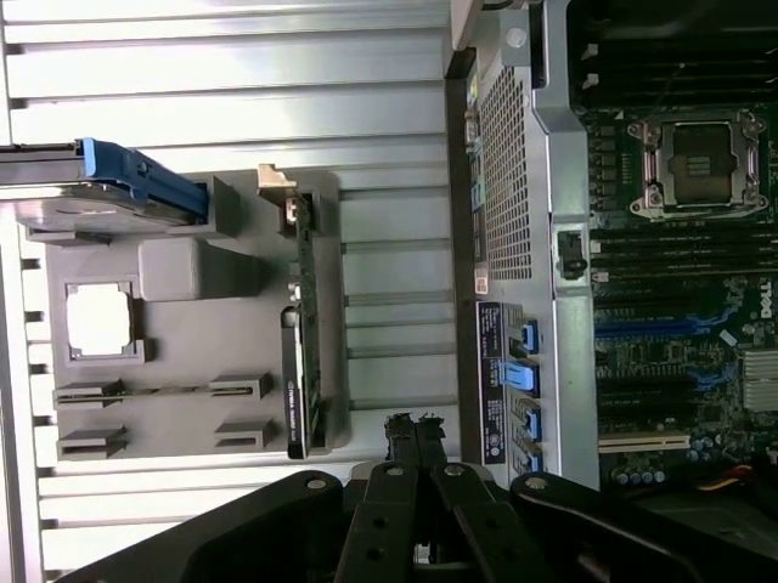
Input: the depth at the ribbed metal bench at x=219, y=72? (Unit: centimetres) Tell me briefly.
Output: Looks like 35.5 centimeters.
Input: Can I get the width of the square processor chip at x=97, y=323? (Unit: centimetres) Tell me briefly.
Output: Somewhere near 4.7 centimeters.
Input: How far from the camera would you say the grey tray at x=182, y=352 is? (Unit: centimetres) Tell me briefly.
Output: About 35.5 centimeters from the camera.
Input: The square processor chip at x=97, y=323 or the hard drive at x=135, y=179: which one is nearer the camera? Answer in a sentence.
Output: The hard drive is nearer.
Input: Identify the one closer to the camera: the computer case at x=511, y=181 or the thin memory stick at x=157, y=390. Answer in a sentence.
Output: The computer case is nearer.
